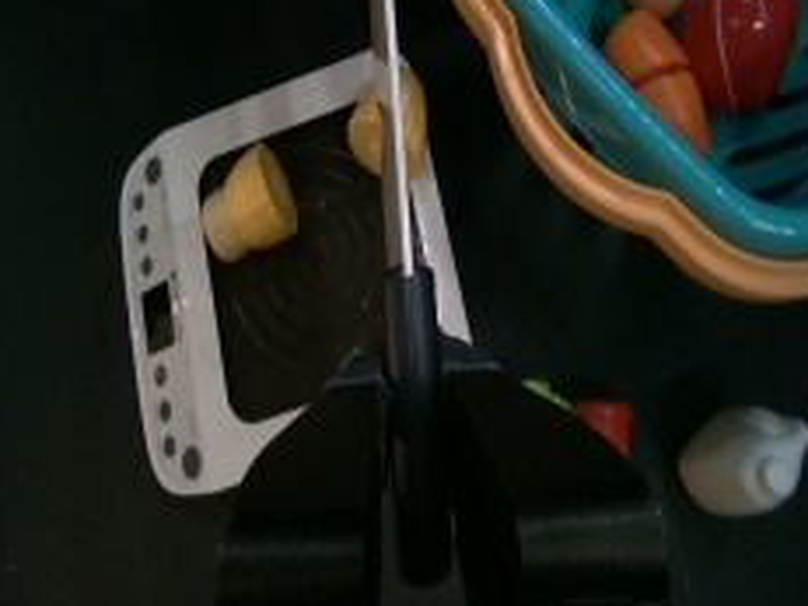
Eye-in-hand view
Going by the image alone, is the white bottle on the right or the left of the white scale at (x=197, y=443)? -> right
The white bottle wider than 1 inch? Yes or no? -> yes
